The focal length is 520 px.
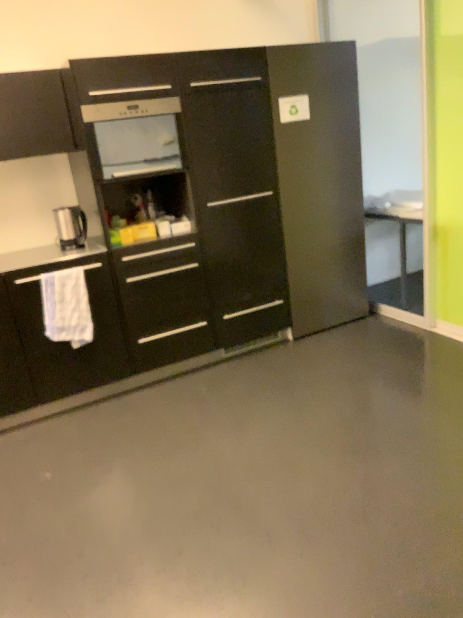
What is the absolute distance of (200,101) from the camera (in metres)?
2.97

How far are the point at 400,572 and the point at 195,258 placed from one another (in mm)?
2020

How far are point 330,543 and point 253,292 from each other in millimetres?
1819

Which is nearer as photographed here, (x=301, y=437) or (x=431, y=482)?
(x=431, y=482)

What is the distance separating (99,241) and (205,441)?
4.84ft

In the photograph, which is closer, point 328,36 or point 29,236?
point 29,236

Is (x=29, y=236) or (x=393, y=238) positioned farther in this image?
(x=393, y=238)

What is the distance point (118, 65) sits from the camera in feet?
8.98

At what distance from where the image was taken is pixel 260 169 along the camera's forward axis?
10.6 feet

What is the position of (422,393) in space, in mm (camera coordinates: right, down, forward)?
(1029, 490, 2791)

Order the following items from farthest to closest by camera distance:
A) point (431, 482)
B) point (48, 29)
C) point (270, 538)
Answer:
point (48, 29)
point (431, 482)
point (270, 538)

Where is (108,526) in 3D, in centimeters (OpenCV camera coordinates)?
(-49, 90, 208)

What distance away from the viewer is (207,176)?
3088mm

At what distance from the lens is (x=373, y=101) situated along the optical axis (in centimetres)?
413

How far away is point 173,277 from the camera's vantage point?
313cm

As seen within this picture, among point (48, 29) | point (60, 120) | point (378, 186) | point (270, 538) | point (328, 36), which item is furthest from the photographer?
point (378, 186)

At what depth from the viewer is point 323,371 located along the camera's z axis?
10.4 feet

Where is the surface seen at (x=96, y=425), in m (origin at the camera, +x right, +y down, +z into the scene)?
(-0.74, 0.68, 2.89)

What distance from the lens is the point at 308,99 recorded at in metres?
3.26

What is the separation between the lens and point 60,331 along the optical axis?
9.32 ft

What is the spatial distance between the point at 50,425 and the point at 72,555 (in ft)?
3.64

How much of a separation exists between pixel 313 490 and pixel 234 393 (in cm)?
100

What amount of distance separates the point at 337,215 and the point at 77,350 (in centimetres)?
193
